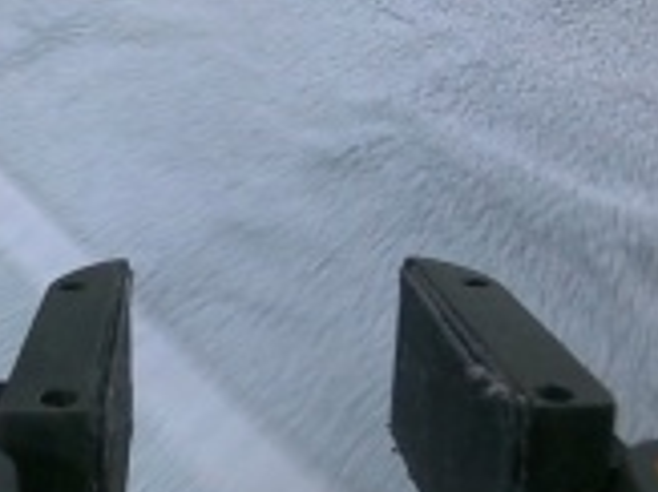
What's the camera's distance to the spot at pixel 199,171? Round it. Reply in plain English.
The spot at pixel 199,171 appears at a camera distance of 0.24 m.
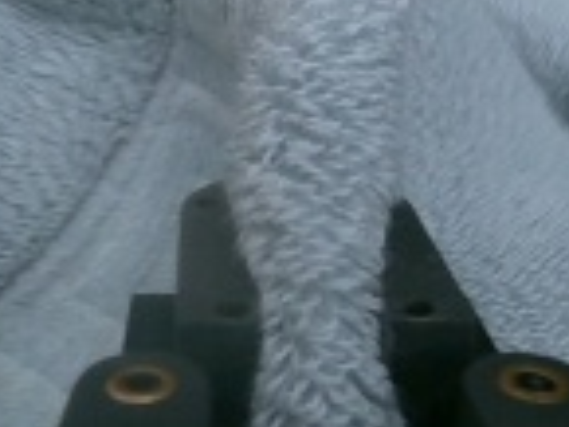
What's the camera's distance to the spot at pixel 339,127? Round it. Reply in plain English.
The spot at pixel 339,127 appears at a camera distance of 0.09 m.
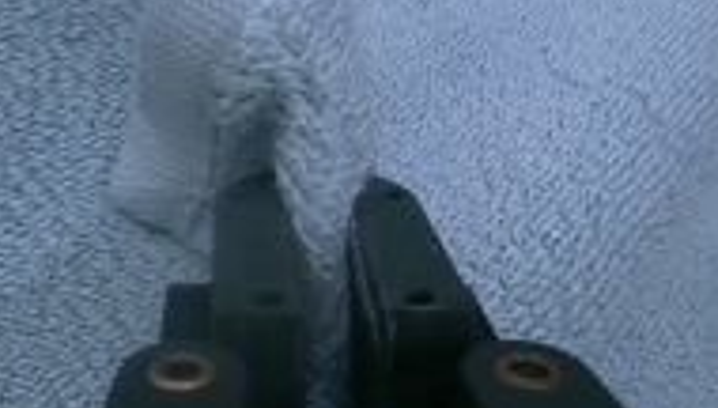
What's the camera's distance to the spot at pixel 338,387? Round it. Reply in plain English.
The spot at pixel 338,387 appears at a camera distance of 0.09 m.
